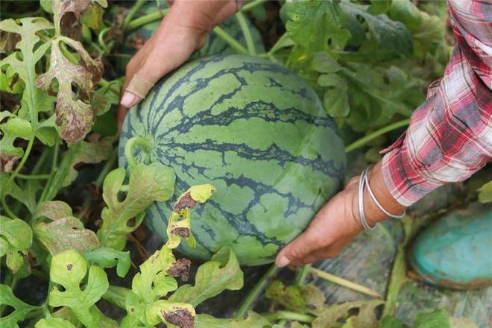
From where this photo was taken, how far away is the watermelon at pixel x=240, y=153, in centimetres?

Approx. 87.6 cm.

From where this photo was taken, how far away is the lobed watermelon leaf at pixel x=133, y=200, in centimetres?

Approx. 89.1 cm.

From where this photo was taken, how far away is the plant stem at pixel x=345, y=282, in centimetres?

Approx. 107.2 cm.

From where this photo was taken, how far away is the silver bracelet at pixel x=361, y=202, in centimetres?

Approx. 90.0 cm.

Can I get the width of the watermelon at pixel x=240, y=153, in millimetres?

Approx. 203 mm.

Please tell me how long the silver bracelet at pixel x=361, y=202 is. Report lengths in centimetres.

Approx. 5.9 cm.

